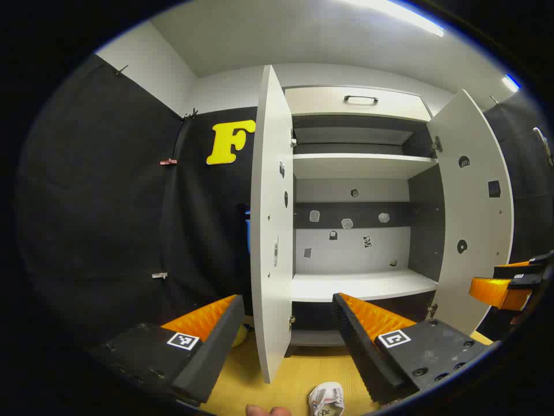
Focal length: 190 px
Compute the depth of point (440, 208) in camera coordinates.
414 millimetres
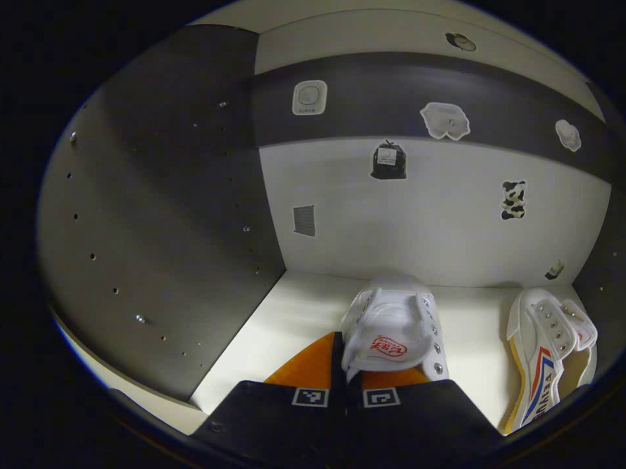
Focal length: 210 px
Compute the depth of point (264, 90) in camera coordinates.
186 millimetres
